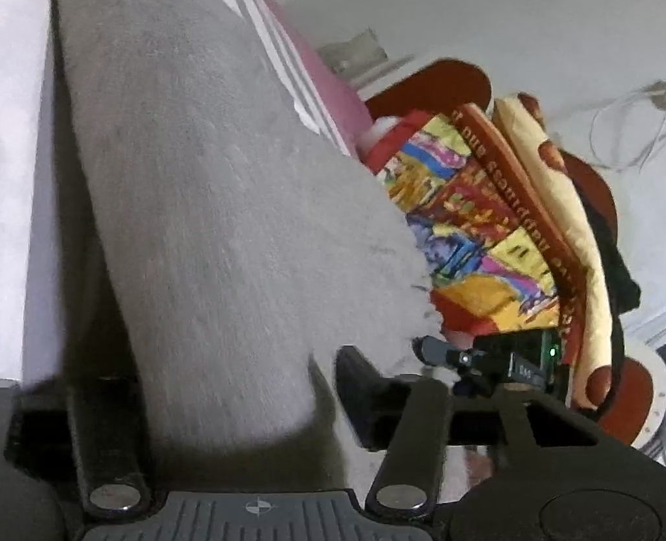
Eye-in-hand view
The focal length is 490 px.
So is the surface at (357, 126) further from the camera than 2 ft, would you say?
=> yes
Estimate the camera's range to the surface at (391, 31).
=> approximately 5.4 ft
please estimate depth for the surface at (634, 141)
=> approximately 4.1 ft
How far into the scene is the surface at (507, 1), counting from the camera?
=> approximately 4.9 ft
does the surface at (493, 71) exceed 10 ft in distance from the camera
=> no
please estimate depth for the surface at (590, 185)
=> approximately 4.0 ft
